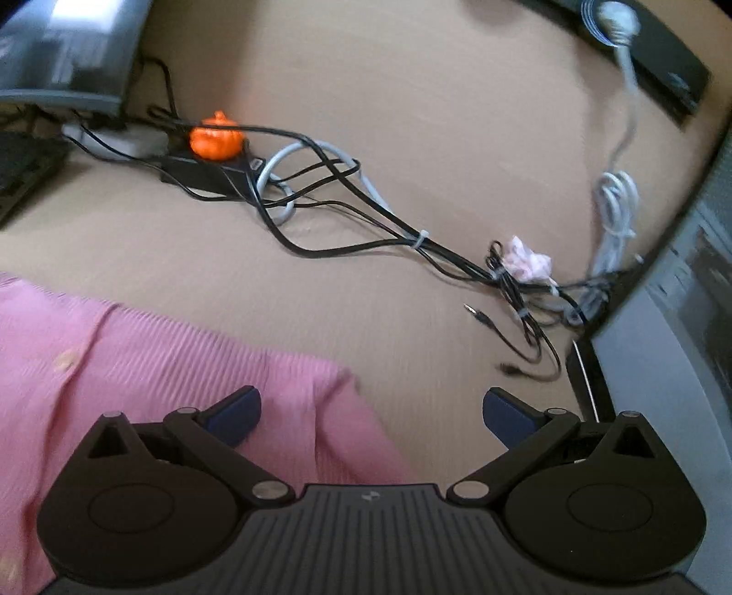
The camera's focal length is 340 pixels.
What's the camera depth reading for the surface at 162,388? 11.9 cm
Quick one: depth of the surface at 305,173? 34.0 cm
Taking depth into account, what's the distance between the surface at 110,448 and the surface at 317,352? 16.5 cm
